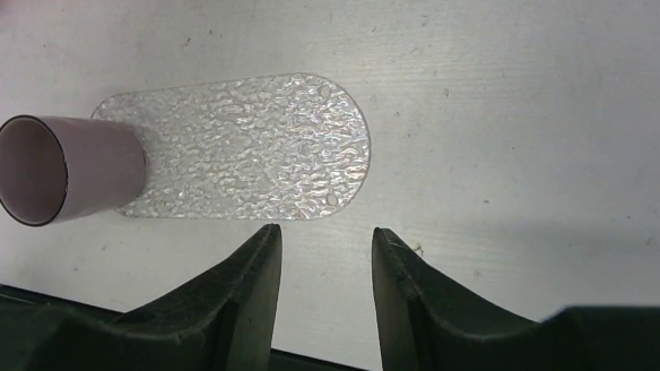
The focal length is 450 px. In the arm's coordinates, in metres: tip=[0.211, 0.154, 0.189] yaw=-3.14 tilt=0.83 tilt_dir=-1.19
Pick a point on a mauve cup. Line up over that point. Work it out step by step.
Mauve cup: at (83, 157)
Spot straight below the gripper: (425, 177)
Offset right in the image ~ -0.253 m
Offset up in the image ~ 0.010 m
Image right, in the arm's axes = (cos(yaw), sin(yaw)) = (cos(-3.14), sin(-3.14)) = (-1.000, -0.002)
Image up, in the arm's axes = (-sin(yaw), cos(yaw)) = (0.002, -1.000)
Move = offset right * image right + offset up * image up = -0.253 * (-1.000, -0.002) + 0.010 * (0.002, -1.000) = (0.253, -0.009) m
Goal = tip + move = (0.211, 0.154) + (0.253, -0.009) = (0.464, 0.145) m
Distance to move = sqrt(0.253**2 + (-0.009)**2) = 0.253 m
Already lined up (within 0.02 m)? 0.253 >= 0.02, so no
